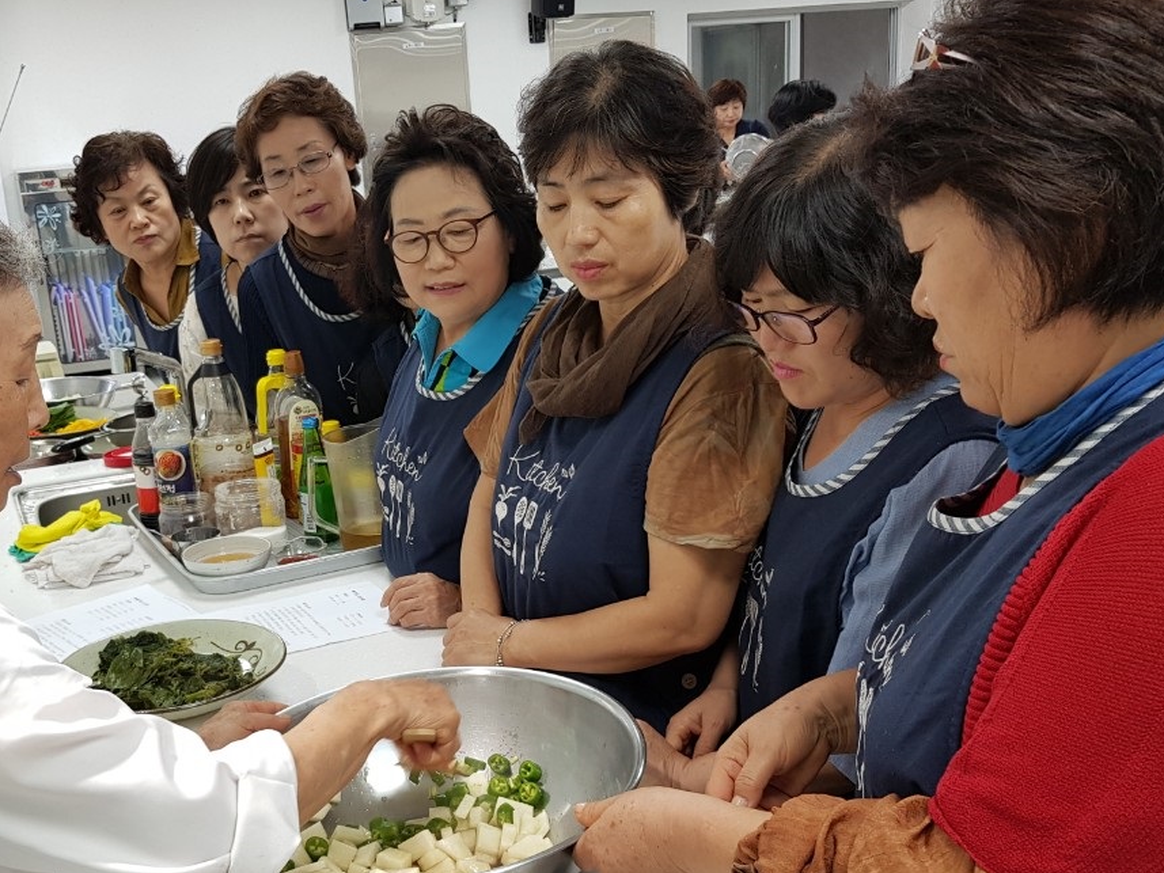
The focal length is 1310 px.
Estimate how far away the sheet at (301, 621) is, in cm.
182.9
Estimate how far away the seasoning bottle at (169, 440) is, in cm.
246.3
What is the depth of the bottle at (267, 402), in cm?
249.0
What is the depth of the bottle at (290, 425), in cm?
239.5
